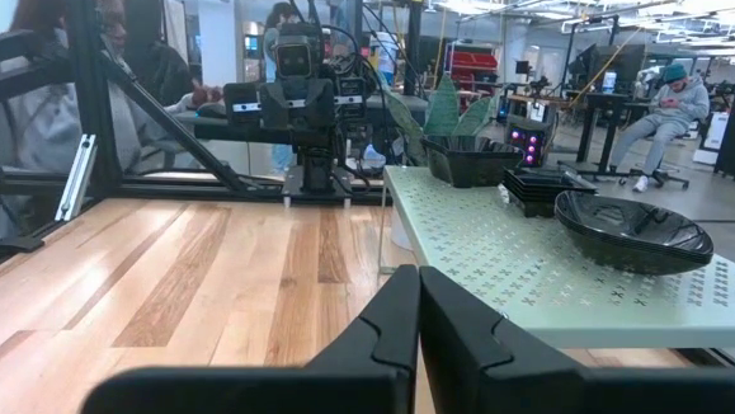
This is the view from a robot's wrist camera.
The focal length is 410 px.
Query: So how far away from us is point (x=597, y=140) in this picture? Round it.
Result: approx. 15ft
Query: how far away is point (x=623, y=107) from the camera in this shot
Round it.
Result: approx. 13ft
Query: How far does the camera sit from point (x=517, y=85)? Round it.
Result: approx. 14ft
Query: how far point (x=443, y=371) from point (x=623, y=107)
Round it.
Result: approx. 16ft
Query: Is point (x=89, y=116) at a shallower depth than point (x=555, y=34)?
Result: yes
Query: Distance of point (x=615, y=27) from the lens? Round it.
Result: approx. 13ft
